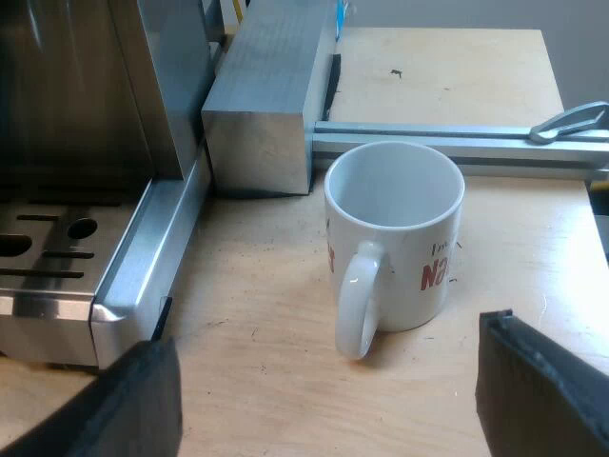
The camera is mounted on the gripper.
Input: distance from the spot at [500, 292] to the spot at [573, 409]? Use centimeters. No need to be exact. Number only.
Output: 33
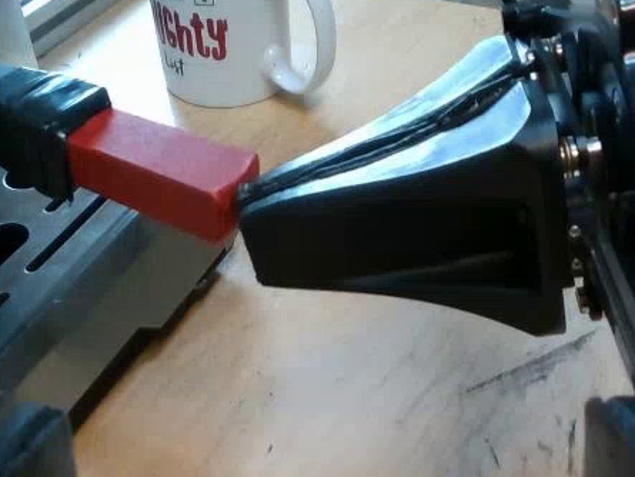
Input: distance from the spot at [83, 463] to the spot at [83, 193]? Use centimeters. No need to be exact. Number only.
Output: 11
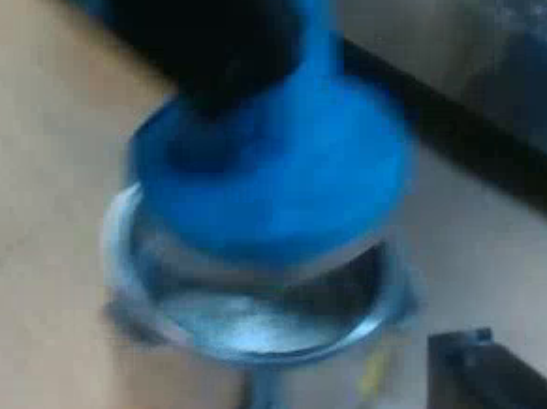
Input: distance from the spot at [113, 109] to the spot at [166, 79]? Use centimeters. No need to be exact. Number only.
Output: 14
